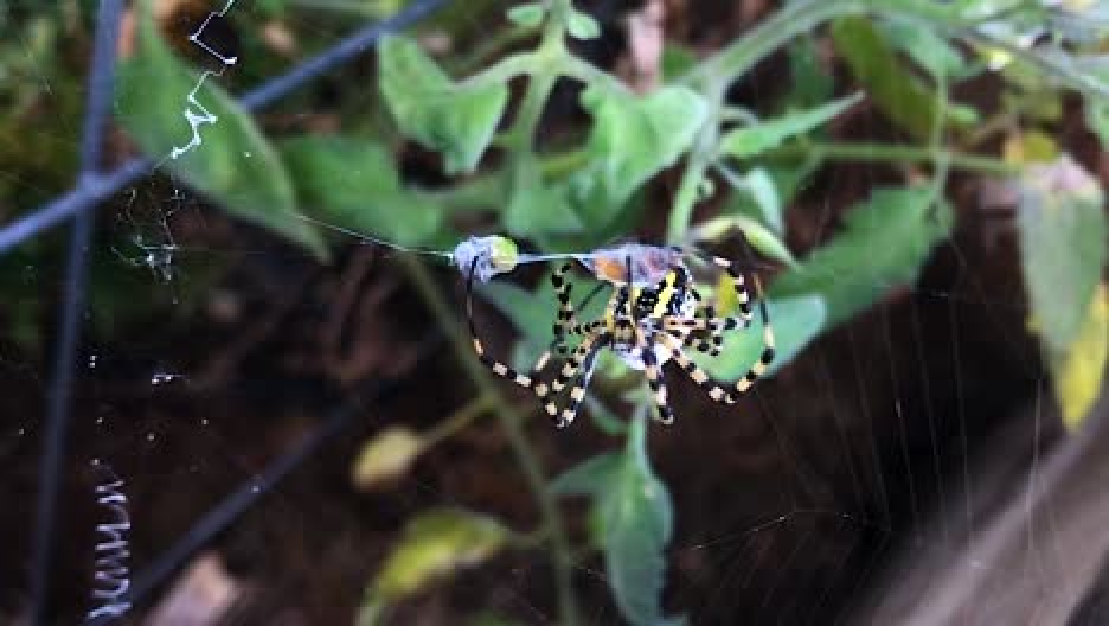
What is the Euclidean distance between the green stem at (894, 155) and the spider at (638, 328)? Use centimetres.
=> 7.8 centimetres
How far off is the yellowing leaf at (387, 456) from the green leaf at (870, 252)? Use centimetres.
=> 11.8 centimetres
Compute the depth of the spider at (638, 328) in camera coordinates. Use centimetres.
=> 35.7 centimetres
